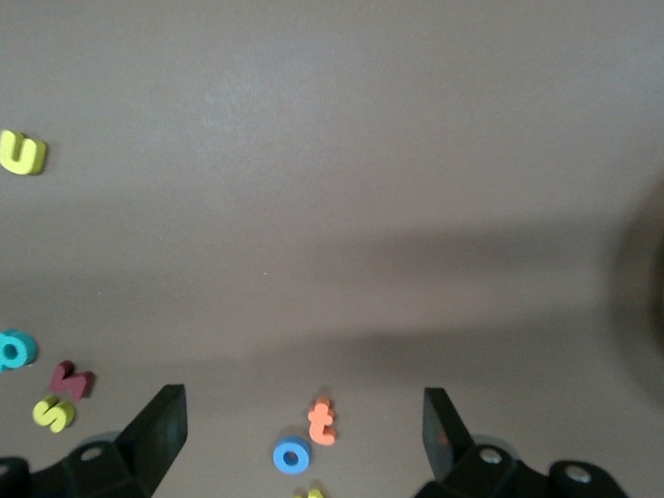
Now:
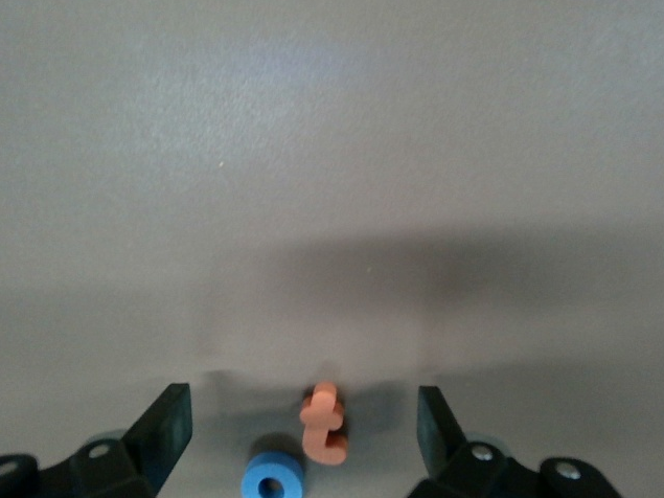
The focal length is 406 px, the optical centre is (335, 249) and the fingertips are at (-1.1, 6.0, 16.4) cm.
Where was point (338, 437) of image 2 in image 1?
[330, 429]
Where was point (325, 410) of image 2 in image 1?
[323, 414]
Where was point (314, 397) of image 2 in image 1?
[316, 406]
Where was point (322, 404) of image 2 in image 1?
[321, 410]
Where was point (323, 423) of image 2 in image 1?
[321, 421]
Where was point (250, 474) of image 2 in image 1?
[278, 448]
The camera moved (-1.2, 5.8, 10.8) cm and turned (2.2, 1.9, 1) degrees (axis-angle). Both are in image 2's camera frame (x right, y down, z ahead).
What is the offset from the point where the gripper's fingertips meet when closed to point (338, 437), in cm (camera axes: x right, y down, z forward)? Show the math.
In image 1: (330, 429)
Lens distortion: small, but there's too little parallax to triangulate reliably
Depth: about 16.4 cm
Right of the camera = (x - centre x) * depth / focal length = (338 - 335) * 16.4 / 406 = 0.1 cm
Down from the camera = (y - centre y) * depth / focal length = (437 - 249) * 16.4 / 406 = 7.6 cm
Offset = (right, down, depth) - fingertips = (0.1, 7.6, 16.4) - (-1.1, 6.0, 16.4) = (1.2, 1.6, 0.0) cm
If I closed now, would that point be between the fingertips? maybe
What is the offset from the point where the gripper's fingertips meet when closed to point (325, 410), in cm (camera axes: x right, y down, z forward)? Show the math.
In image 1: (323, 414)
Lens distortion: small
Without the rotation = (323, 414) rotated by (-2.2, -1.9, -1) degrees = (312, 433)
Shift in y = 433 - 410 = 23 px
Pixels from centre = 433 - 249 = 184 px
Depth = (focal length * move down - pixels from centre * move ahead) / shift = (406 * 5.8 - 184 * 10.8) / 23 = (2354.8 - 1987.2) / 23 = 367.6 / 23 = 16.0 cm
Right of the camera = (x - centre x) * depth / focal length = (325 - 335) * 16.0 / 406 = -0.4 cm
Down from the camera = (y - centre y) * depth / focal length = (410 - 249) * 16.0 / 406 = 6.3 cm
Offset = (right, down, depth) - fingertips = (-0.4, 6.3, 16.0) - (-1.1, 6.0, 16.4) = (0.7, 0.3, -0.4) cm
If I closed now, would that point be between the fingertips? yes
